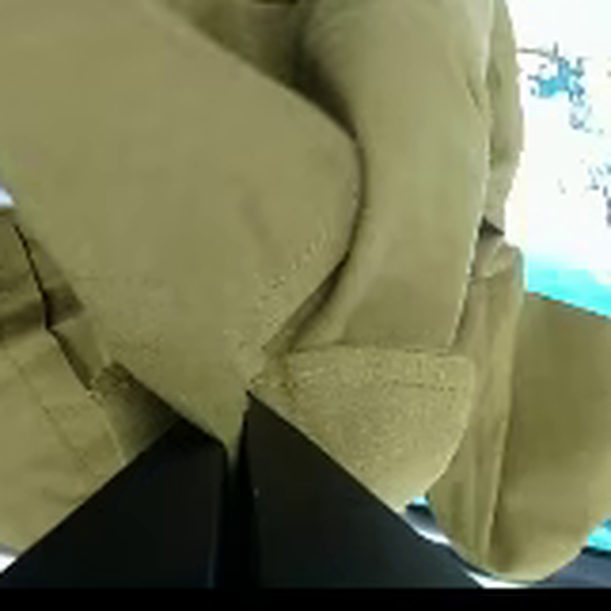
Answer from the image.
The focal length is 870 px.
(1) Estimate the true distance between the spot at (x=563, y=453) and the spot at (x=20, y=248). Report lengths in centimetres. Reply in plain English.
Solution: Around 26.2 cm.
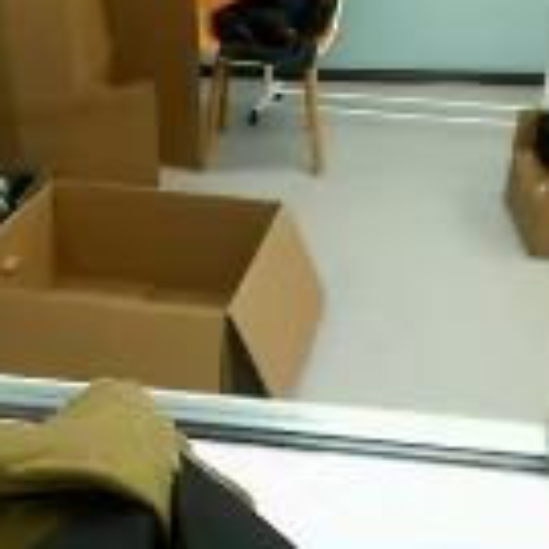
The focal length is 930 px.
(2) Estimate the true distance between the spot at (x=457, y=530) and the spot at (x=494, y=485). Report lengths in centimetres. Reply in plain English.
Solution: Around 9.8 cm.
